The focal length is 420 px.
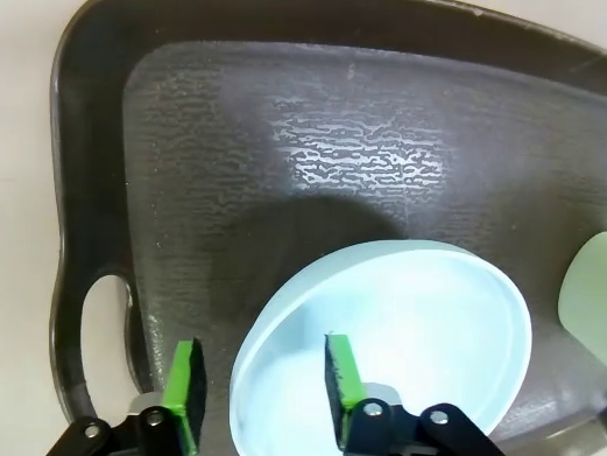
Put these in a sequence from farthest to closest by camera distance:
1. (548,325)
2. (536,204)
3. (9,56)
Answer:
(548,325)
(536,204)
(9,56)

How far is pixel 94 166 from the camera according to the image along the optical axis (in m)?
0.134

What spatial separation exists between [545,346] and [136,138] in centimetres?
24.9

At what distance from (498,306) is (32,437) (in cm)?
24.3

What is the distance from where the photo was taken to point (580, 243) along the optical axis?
0.206m

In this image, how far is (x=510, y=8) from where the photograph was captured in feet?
0.520

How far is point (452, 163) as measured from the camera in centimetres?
17.3

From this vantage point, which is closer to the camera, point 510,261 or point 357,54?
point 357,54

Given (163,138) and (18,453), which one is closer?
(163,138)

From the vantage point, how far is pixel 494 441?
245 millimetres

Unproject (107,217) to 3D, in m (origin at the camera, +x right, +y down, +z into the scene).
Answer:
(-0.071, -0.004, 0.144)

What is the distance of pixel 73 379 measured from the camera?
0.137 meters

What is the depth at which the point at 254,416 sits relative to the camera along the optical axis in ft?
0.487

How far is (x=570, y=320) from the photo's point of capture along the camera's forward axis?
0.683 ft

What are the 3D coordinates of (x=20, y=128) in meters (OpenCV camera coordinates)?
(-0.108, -0.039, 0.134)

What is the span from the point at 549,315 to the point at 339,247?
5.63 inches

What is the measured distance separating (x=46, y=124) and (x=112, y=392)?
0.391 feet

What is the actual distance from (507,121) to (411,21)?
0.225ft

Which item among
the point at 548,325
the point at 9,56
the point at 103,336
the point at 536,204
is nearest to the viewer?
the point at 9,56

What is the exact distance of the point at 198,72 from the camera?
14.1cm

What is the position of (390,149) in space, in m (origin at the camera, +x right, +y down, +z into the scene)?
(0.035, -0.031, 0.165)

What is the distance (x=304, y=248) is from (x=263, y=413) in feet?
0.222

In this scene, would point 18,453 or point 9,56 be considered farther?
point 18,453
